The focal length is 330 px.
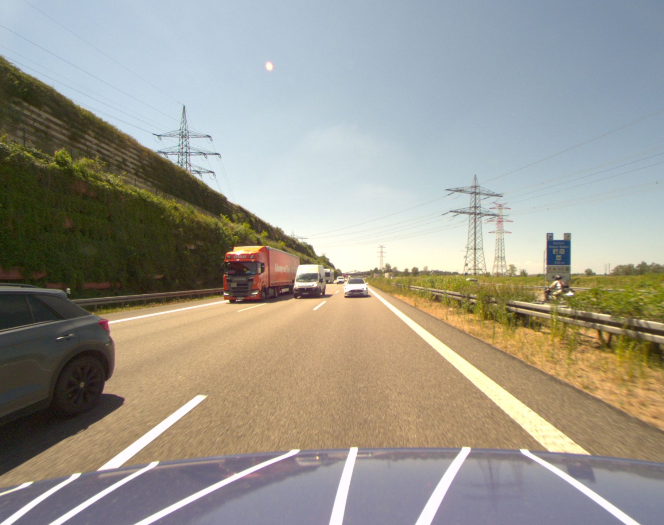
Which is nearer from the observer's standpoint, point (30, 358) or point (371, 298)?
point (30, 358)

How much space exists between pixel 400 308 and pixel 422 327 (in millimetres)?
6196

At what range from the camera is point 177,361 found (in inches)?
279

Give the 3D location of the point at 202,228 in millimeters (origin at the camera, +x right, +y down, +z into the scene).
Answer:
(-14294, -3630, 38750)

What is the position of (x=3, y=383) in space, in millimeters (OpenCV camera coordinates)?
(-2985, 1120, 3201)

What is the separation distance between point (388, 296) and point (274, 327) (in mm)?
15115

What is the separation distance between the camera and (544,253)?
4060 centimetres

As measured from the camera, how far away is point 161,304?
24817mm

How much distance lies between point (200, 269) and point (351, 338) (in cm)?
3049

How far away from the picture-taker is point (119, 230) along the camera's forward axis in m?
25.1

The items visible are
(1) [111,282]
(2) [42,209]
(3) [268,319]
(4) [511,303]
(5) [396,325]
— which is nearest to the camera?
(4) [511,303]

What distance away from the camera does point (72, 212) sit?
70.2 feet

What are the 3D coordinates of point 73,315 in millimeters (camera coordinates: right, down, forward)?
(-3140, 661, 4265)

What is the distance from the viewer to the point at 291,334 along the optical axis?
9.86m

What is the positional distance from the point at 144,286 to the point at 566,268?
45.5 metres

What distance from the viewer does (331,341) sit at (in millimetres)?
8549

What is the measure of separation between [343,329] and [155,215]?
2554cm

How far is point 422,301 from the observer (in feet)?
64.5

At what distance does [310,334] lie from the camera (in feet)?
31.7

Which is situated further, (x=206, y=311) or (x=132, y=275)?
(x=132, y=275)

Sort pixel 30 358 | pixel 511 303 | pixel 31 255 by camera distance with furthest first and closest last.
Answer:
pixel 31 255, pixel 511 303, pixel 30 358

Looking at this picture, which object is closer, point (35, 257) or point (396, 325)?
point (396, 325)

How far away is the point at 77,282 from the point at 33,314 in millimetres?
20154
